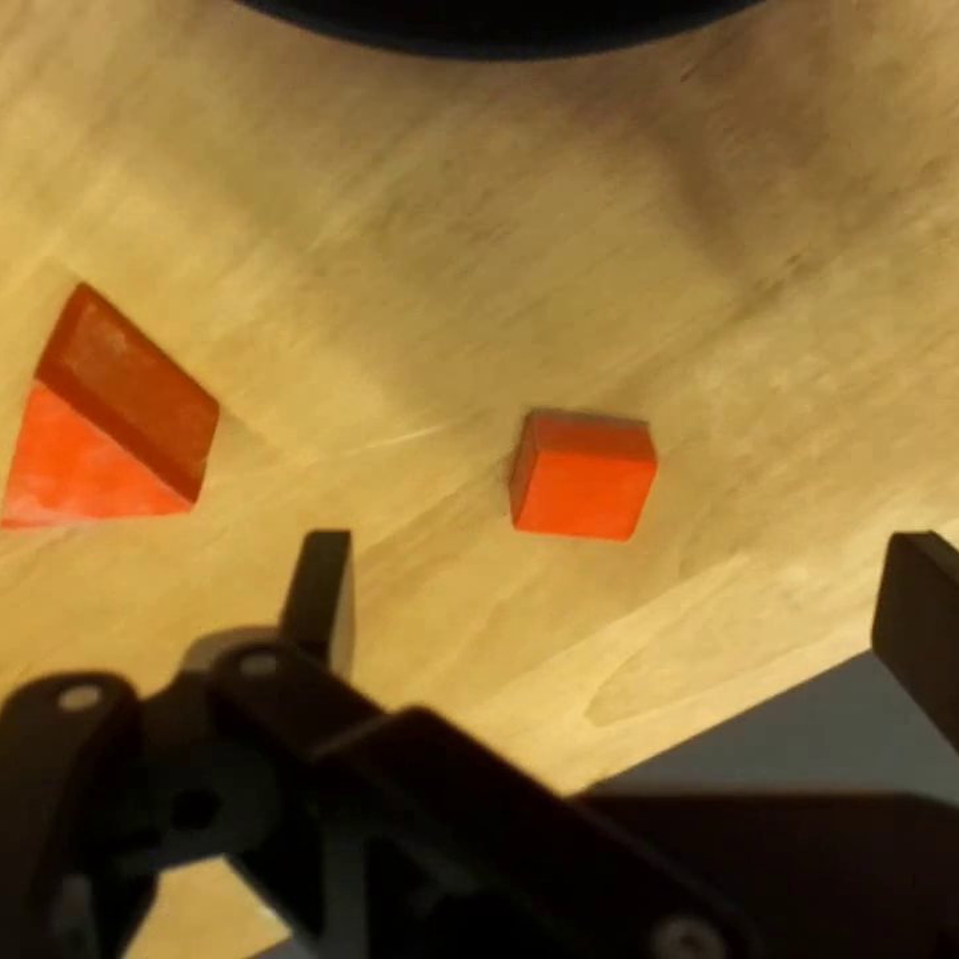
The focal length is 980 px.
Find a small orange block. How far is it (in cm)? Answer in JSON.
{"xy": [582, 481], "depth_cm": 25.2}
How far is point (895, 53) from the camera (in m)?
0.203
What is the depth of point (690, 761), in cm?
36.8
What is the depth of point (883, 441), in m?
0.270
